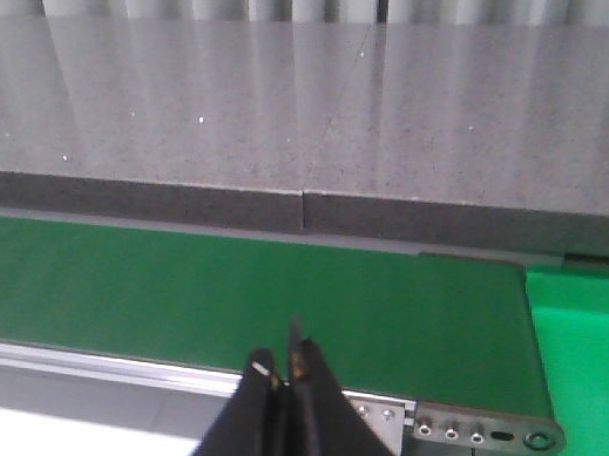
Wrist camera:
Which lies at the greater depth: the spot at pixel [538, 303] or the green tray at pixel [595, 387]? The spot at pixel [538, 303] sits farther back.
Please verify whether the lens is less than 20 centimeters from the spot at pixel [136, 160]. No
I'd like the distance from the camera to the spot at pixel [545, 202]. It's about 48.5 centimeters away.
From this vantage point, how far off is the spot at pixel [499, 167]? 54.3 centimeters from the camera.
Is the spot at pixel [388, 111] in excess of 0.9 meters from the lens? No
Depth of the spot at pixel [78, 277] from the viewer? The camera is 44.4 centimeters from the spot at pixel [78, 277].
